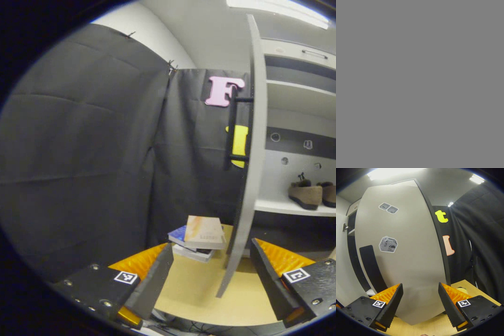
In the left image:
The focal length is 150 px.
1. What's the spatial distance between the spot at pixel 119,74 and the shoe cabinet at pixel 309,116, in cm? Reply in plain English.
roughly 117.7 centimetres
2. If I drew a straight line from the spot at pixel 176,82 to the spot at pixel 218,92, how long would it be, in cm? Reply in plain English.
I get 42.9 centimetres.
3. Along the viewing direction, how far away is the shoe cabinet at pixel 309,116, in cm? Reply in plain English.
Looks like 44.2 centimetres.
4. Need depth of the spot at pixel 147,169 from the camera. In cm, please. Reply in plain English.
The depth is 118.9 centimetres.
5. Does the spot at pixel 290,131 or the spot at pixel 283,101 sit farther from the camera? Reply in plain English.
The spot at pixel 290,131 is further.
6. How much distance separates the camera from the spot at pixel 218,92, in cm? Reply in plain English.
Approximately 101.7 centimetres.
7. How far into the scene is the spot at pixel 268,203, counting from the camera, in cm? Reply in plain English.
It's 39.7 centimetres away.
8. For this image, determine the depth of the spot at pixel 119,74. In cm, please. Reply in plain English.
It's 78.8 centimetres away.
